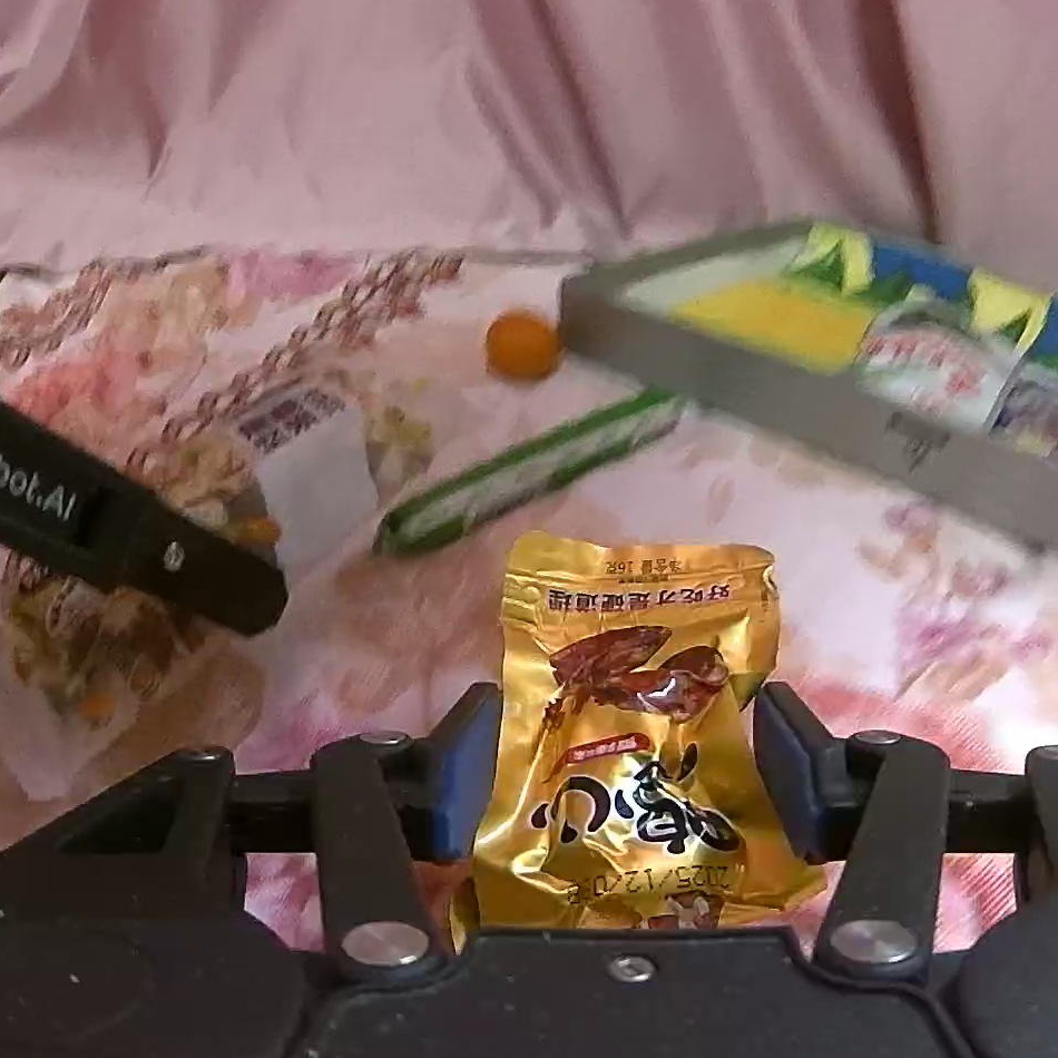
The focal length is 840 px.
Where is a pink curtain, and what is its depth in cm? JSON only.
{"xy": [623, 15], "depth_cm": 47.0}
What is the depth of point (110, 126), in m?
0.486
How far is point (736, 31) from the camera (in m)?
0.483
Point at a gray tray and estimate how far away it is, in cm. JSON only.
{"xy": [956, 447], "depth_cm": 27.9}
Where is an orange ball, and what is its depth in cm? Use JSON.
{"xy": [522, 343], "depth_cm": 35.9}
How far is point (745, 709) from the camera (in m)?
0.137
